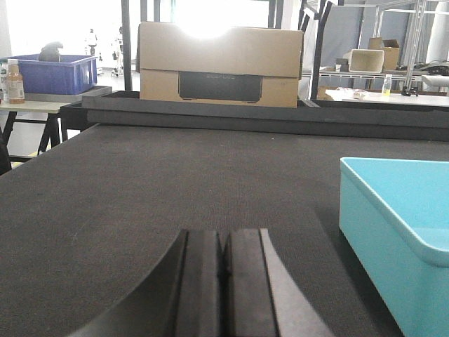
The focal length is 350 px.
Determine the physical width of the cardboard box.
A. 29cm
B. 20cm
-> B
Which is at less depth: the blue bin or the cardboard box?
A. the blue bin
B. the cardboard box
-> A
From where this photo was taken, how far away is the dark blue crate?
A. 241cm
B. 139cm
C. 728cm
D. 419cm
-> B
What is the longest measurement of the cardboard box?
A. 46cm
B. 69cm
C. 154cm
D. 103cm
-> A
Camera-to-belt range?
A. 57cm
B. 34cm
-> A
